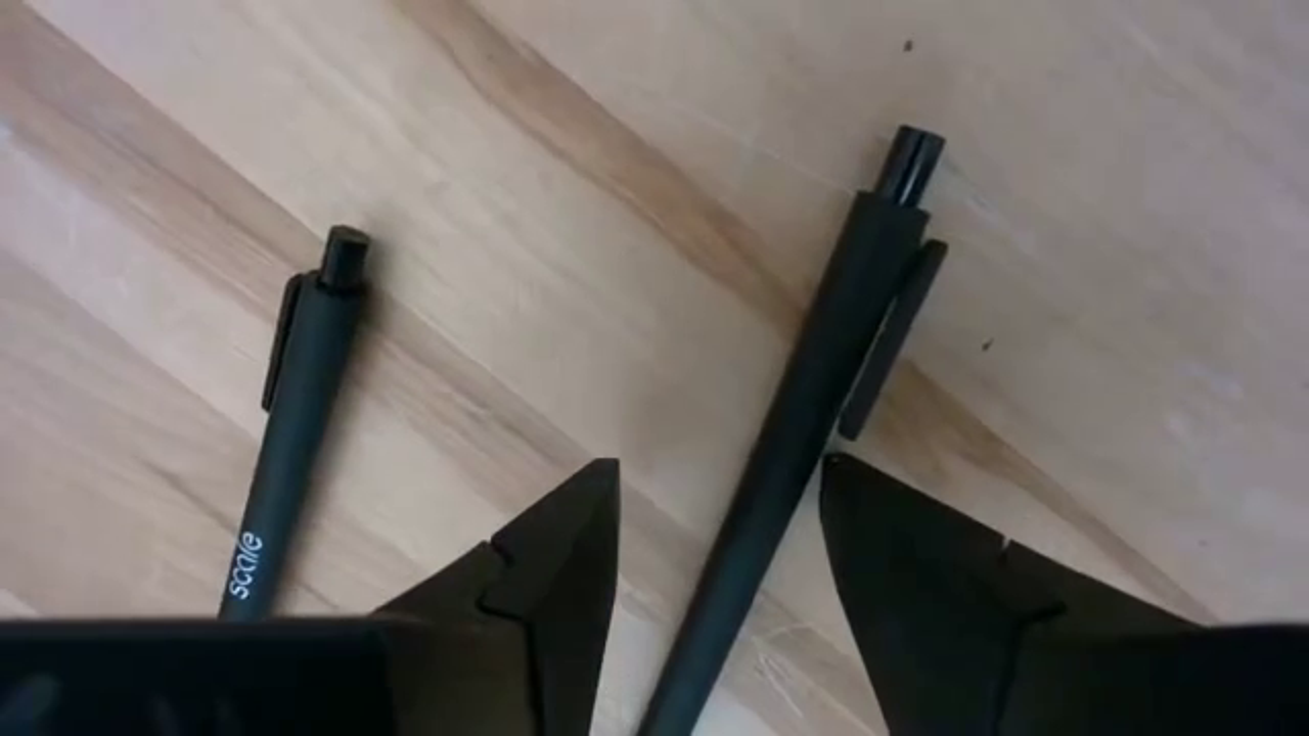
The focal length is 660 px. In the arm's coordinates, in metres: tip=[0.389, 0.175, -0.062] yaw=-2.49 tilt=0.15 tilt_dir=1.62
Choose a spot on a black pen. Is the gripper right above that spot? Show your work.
Black pen: pixel (808, 389)
Going straight down, the gripper lands at: (721, 453)
Offset right in the image ≈ 0.013 m
Offset up in the image ≈ 0.017 m
Image right, in the arm's axes = (cos(yaw), sin(yaw)) = (cos(-2.49), sin(-2.49)) = (-0.795, -0.606)
Image up, in the arm's axes = (-sin(yaw), cos(yaw)) = (0.606, -0.795)
Move = offset right * image right + offset up * image up = 0.013 * (-0.795, -0.606) + 0.017 * (0.606, -0.795) = (0.000, -0.021) m
Target = tip + move = (0.389, 0.175) + (0.000, -0.021) = (0.389, 0.154) m
Distance to move = sqrt(0.000^2 + (-0.021)^2) = 0.021 m
Lined up (within 0.02 m)? 0.021 >= 0.02, so no
